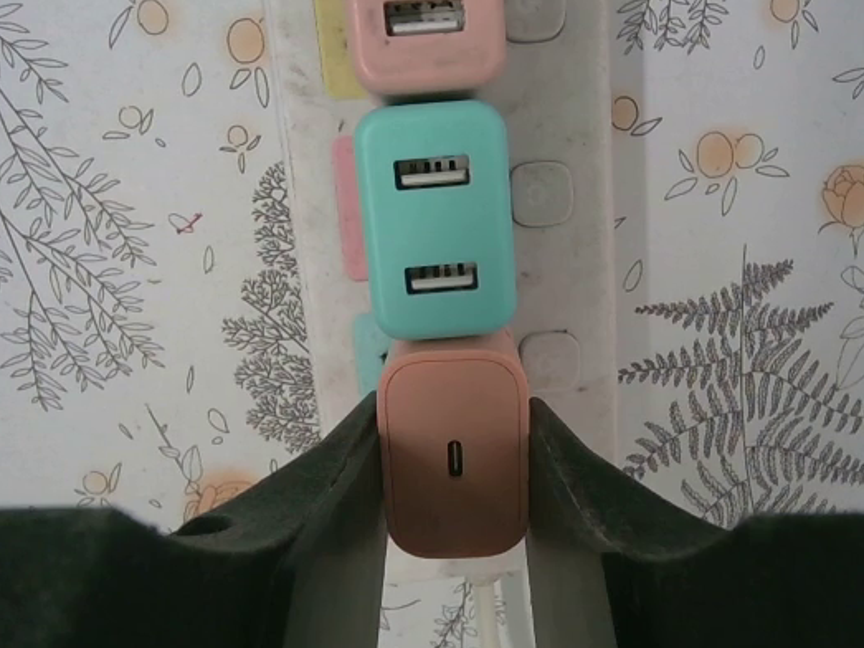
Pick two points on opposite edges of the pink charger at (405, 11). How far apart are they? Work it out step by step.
Physical span: about 2.5 cm
Endpoints: (347, 14), (503, 6)
Span in the image = sqrt((503 - 347)^2 + (14 - 6)^2) = 156 px
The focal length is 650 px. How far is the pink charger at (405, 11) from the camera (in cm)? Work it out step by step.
Depth = focal length * physical span / span in the image = 650 * 2.5 / 156 = 10.4 cm
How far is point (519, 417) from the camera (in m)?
0.121
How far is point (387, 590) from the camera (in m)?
0.215
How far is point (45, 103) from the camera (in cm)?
17.2
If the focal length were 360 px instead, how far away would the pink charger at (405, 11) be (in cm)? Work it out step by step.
Depth = focal length * physical span / span in the image = 360 * 2.5 / 156 = 5.8 cm
